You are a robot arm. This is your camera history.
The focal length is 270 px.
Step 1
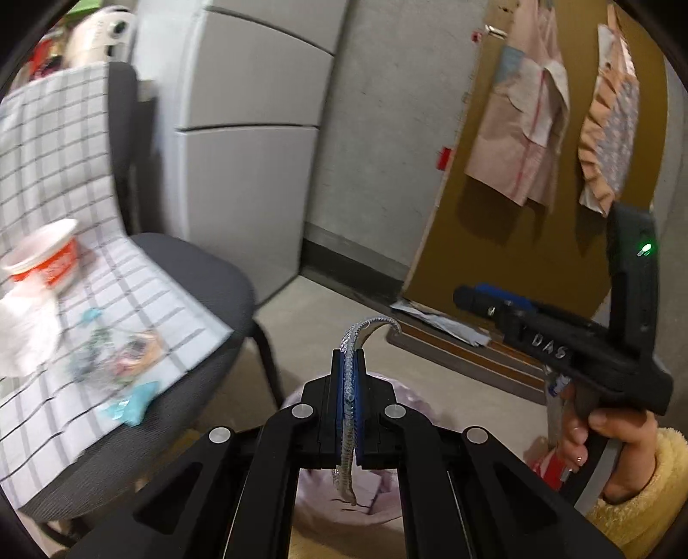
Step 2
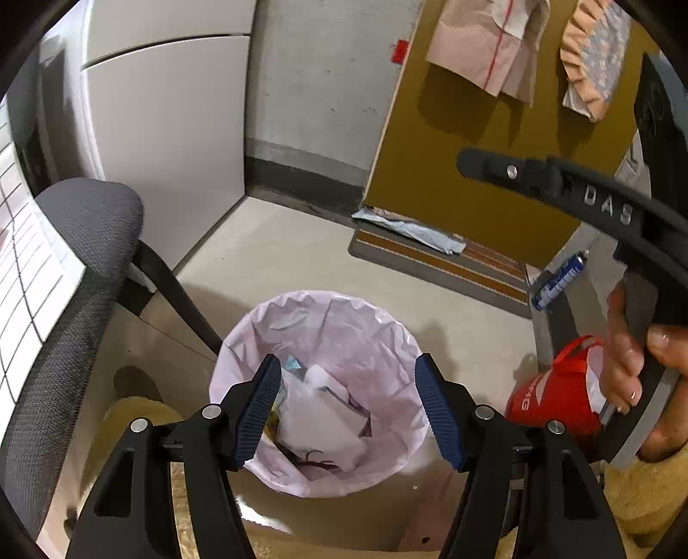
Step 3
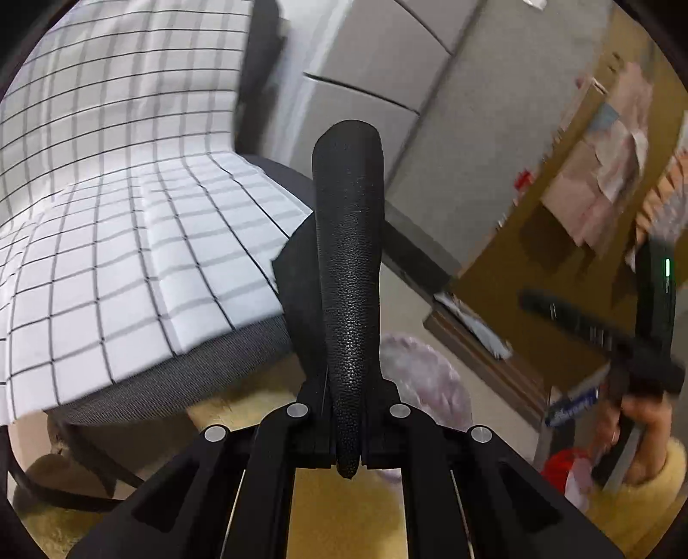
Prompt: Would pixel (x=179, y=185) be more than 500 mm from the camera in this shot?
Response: No.

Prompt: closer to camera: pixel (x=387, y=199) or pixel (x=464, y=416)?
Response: Pixel (x=464, y=416).

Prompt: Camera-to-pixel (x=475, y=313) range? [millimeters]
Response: About 938 mm.

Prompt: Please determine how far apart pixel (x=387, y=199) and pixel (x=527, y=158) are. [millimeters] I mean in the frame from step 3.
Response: About 590 mm.

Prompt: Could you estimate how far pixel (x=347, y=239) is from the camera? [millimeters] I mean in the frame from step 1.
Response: About 1007 mm.

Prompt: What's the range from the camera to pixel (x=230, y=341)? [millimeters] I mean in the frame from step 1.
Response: About 212 mm.

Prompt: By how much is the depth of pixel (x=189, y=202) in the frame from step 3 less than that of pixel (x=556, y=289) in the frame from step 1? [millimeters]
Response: 442 mm.

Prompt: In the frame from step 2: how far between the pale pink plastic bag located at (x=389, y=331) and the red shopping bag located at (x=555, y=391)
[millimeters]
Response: About 449 mm.

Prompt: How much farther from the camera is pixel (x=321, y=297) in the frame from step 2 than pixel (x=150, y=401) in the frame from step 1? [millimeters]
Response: 220 mm.

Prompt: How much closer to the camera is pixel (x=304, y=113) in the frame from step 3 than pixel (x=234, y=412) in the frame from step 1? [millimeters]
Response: 148 mm.

